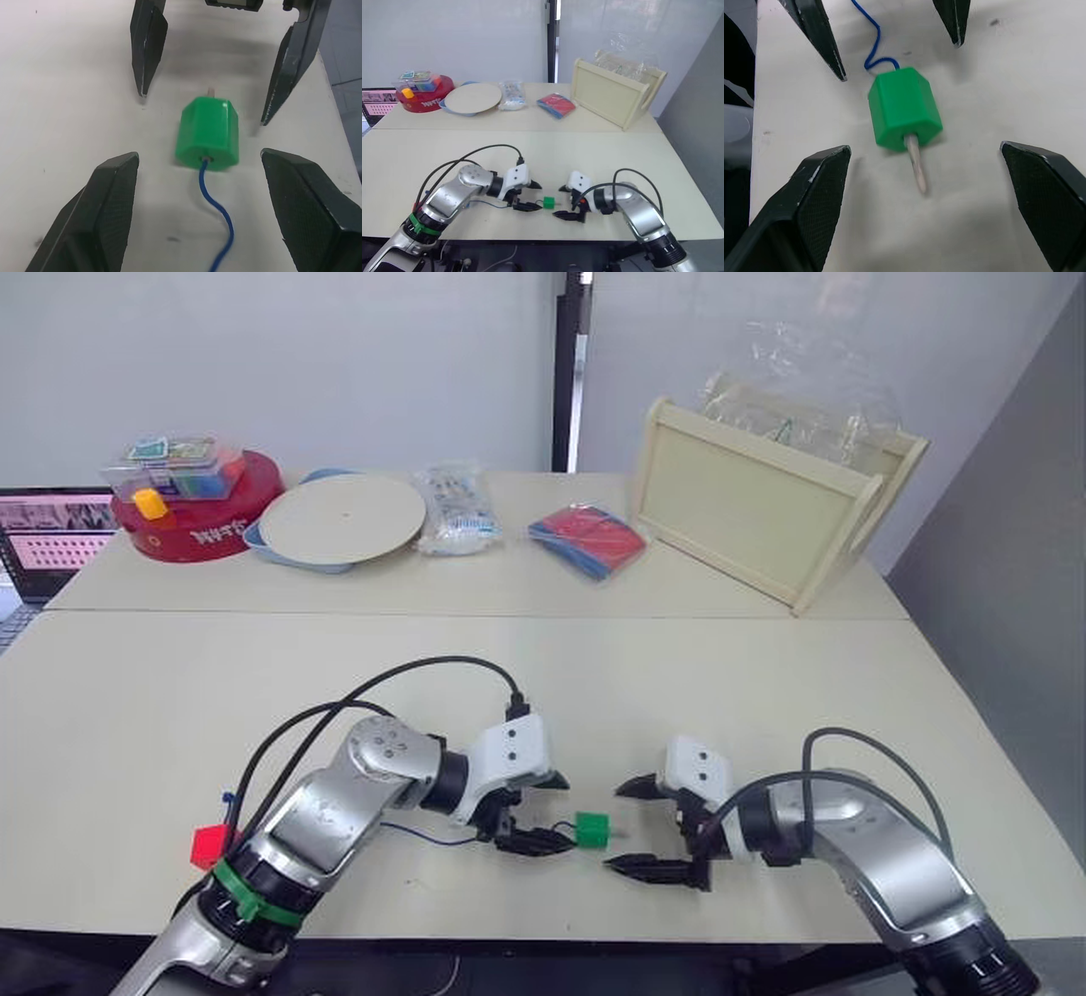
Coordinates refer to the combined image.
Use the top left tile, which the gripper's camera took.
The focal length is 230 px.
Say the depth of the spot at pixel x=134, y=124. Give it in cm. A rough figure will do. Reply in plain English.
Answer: The distance between the lens and the spot at pixel x=134, y=124 is 14 cm.
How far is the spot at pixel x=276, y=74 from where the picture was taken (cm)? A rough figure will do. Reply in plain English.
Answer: The z-distance from the camera to the spot at pixel x=276, y=74 is 12 cm.
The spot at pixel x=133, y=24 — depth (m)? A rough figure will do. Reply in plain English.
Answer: From the lens, the spot at pixel x=133, y=24 is about 0.14 m away.
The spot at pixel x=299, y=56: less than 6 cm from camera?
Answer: no
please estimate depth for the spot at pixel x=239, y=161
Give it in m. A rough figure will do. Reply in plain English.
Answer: The distance from the camera to the spot at pixel x=239, y=161 is 0.13 m.
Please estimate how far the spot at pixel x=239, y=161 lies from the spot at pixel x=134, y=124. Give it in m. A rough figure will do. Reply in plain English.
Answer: The estimated distance from the spot at pixel x=134, y=124 to the spot at pixel x=239, y=161 is 0.07 m.
